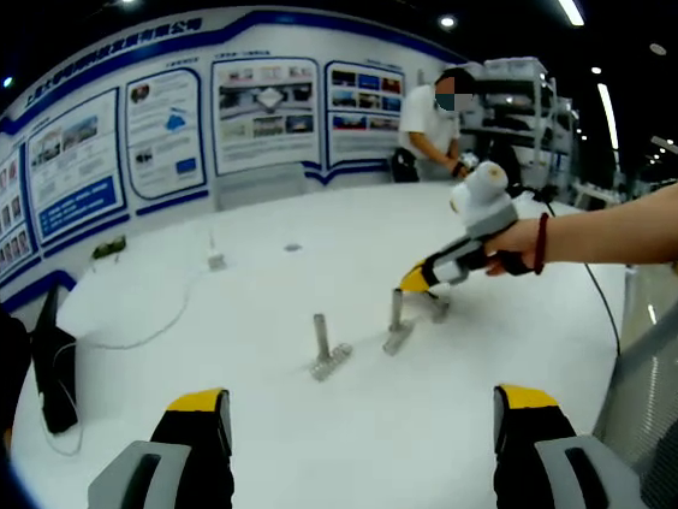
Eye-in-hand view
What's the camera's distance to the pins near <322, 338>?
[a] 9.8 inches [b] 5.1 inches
[a]
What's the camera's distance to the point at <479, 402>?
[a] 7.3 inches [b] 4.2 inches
[a]
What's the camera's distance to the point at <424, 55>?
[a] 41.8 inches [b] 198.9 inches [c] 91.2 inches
[c]
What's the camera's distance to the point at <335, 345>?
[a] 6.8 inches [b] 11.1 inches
[b]
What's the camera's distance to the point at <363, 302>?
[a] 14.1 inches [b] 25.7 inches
[a]
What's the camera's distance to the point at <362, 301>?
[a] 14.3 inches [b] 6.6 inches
[a]
